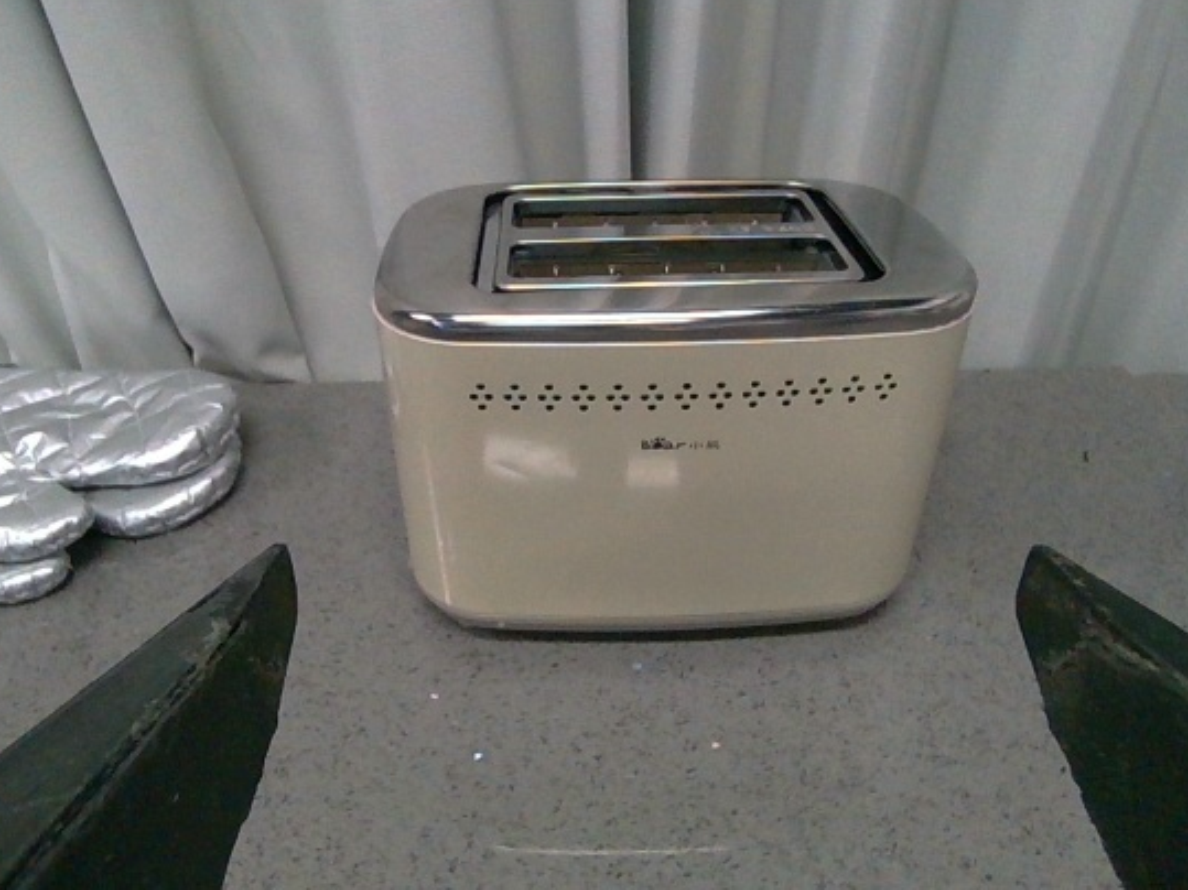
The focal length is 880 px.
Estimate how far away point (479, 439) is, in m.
0.357
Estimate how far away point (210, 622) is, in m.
0.083
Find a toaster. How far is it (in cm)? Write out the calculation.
Pixel: (673, 417)
Endpoints: (391, 406), (948, 406)
Size in the image = 948 - 391 = 557 px
Physical size ≈ 23.4 cm
Depth = focal length × physical size / size in the image = 880 × 23.4 / 557 = 37.0 cm
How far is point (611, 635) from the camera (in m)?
0.430
